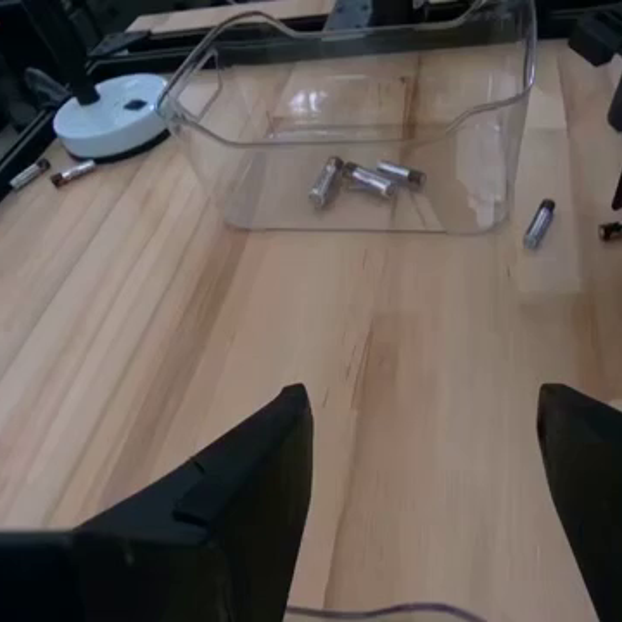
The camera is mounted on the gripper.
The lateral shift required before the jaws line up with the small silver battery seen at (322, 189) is 43 mm left.
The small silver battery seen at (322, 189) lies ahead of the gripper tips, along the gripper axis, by 305 mm.
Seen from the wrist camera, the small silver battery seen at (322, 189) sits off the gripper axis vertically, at 5 mm up.
